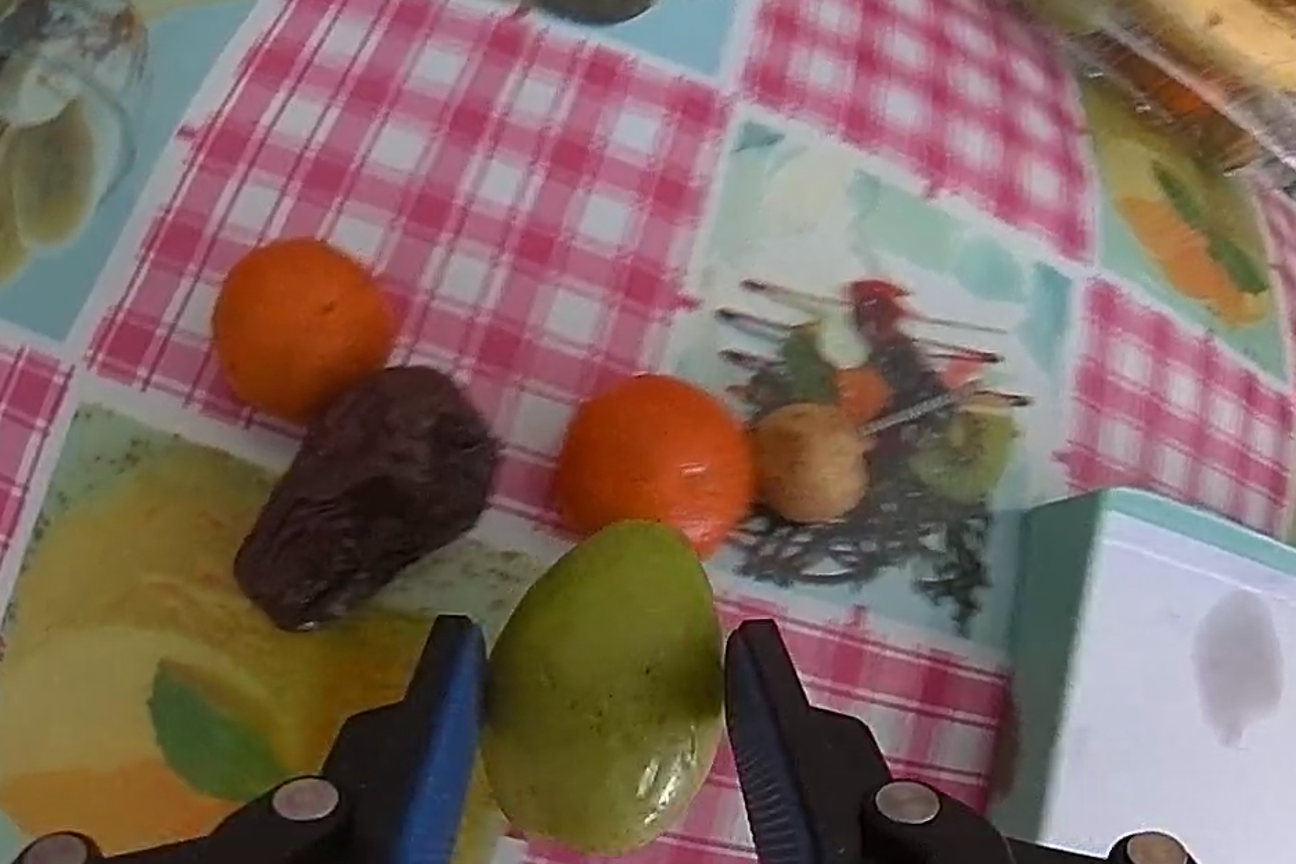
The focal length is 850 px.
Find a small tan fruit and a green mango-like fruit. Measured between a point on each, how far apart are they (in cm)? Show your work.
Small tan fruit: pixel (810, 463), depth ≈ 17.4 cm
Green mango-like fruit: pixel (603, 702), depth ≈ 11.6 cm
Gap across the image ≈ 5.4 cm
Depth gap = 17.4 − 11.6 = 5.8 cm
Straight-line distance = √(gap across the image² + depth gap²) = √(5.4² + 5.8²) = 7.9 cm
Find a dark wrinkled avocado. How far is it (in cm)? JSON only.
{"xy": [374, 508], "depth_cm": 14.0}
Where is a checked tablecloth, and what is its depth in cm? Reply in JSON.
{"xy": [443, 107], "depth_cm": 19.7}
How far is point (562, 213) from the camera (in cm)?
19.7
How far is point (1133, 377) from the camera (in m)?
0.228
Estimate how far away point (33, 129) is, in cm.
17.0
